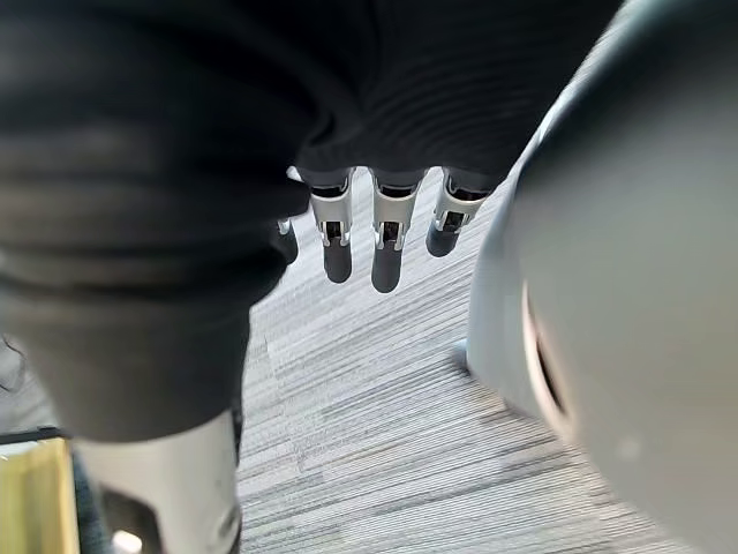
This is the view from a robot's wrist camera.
(1) Measure the spot at (x=536, y=330) to the spot at (x=563, y=511), straight line. Use inches. Roughly is fine. Leave out the unit.
Solution: 21
(2) Where along the depth axis is the spot at (x=536, y=330), counting from the camera in inches? Roughly is fine. Leave out the unit.
Solution: 4
(3) Report the depth value at the spot at (x=671, y=103). Use inches. Roughly is fine. Leave out the unit.
Solution: 3
